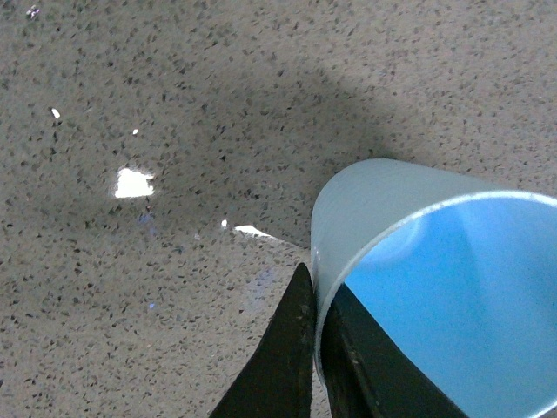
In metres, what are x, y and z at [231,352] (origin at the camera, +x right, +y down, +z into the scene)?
(-0.023, 0.067, 0.168)

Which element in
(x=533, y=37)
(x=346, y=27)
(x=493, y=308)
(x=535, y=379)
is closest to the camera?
(x=535, y=379)

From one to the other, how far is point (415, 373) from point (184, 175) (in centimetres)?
11.1

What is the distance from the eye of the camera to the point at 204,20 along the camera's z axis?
5.08 inches

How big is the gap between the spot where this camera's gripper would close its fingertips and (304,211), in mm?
60

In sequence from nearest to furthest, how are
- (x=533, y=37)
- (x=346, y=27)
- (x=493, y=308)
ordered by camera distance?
(x=493, y=308), (x=346, y=27), (x=533, y=37)

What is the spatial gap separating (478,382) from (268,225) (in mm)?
95

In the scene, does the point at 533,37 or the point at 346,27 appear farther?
the point at 533,37

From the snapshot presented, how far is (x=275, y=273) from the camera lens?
16.4cm

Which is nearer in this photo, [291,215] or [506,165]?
[291,215]

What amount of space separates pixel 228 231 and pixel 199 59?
7.0cm

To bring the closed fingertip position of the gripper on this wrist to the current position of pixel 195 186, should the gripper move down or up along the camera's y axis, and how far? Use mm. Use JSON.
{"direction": "up", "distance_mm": 30}

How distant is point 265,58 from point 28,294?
0.440ft

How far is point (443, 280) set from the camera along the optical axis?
5.68 inches

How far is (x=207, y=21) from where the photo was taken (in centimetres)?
12.9

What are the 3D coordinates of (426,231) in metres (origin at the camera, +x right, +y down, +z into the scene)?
(0.071, 0.008, 0.166)

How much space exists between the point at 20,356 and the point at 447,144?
21.4 centimetres

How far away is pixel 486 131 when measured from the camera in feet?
0.566

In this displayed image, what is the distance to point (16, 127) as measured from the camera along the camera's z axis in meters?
0.123

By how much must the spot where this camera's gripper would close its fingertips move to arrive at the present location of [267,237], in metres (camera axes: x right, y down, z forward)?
(-0.015, -0.008, 0.056)

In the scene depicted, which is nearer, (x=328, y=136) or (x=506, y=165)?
(x=328, y=136)

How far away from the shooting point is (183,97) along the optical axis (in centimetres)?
13.4

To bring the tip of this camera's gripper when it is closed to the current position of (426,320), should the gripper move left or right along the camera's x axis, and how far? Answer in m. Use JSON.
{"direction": "right", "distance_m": 0.047}

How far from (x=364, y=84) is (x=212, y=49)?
0.215 feet

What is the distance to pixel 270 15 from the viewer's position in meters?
0.134

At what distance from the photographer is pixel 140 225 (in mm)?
143

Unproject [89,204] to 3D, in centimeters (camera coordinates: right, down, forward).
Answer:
(-7.4, -0.4, 13.6)
